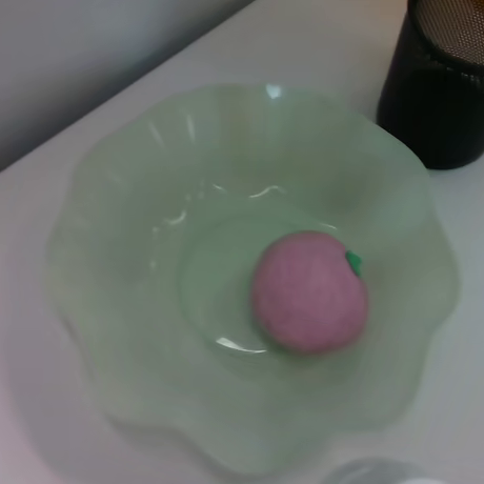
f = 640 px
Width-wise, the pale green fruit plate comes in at twenty-one centimetres.
